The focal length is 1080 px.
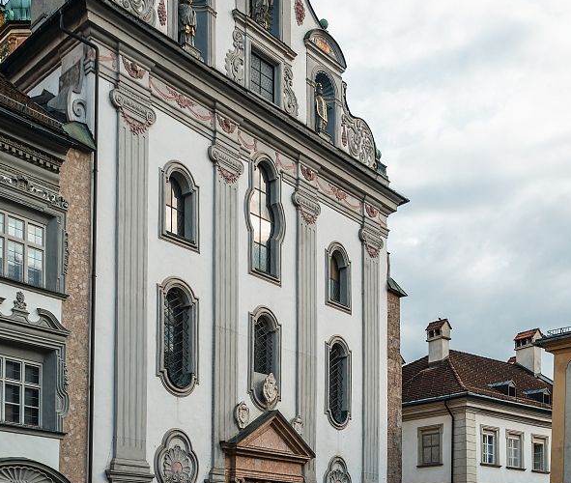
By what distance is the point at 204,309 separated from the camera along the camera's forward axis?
91.4 feet

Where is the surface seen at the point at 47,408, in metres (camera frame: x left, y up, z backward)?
(5.07, -3.55, -23.04)

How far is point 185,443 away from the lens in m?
26.5

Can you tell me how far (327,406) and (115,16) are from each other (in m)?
13.0

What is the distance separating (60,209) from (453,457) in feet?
90.3

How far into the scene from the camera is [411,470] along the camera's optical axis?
1903 inches

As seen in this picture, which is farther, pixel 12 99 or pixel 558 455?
pixel 558 455

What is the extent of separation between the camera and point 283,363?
3043 cm

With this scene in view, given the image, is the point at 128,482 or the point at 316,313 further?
the point at 316,313

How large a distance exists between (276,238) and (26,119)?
993cm

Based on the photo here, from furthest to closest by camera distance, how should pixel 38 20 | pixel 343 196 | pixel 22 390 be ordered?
1. pixel 343 196
2. pixel 38 20
3. pixel 22 390

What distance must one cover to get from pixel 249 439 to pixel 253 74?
1067 cm

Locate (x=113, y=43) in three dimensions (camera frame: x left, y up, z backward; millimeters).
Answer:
(4211, 4838, -26406)

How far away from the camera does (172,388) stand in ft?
86.6

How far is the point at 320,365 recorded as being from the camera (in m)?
32.0

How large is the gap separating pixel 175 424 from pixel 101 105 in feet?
26.0

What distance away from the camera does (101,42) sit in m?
26.2

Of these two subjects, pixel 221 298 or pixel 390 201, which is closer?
pixel 221 298

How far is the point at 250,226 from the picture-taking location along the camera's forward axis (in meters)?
30.0

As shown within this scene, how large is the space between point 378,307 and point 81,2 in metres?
14.5

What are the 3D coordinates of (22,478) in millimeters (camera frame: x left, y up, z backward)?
(5329, -4810, -21925)

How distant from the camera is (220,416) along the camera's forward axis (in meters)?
27.7

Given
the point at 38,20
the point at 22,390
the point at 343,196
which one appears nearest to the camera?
the point at 22,390
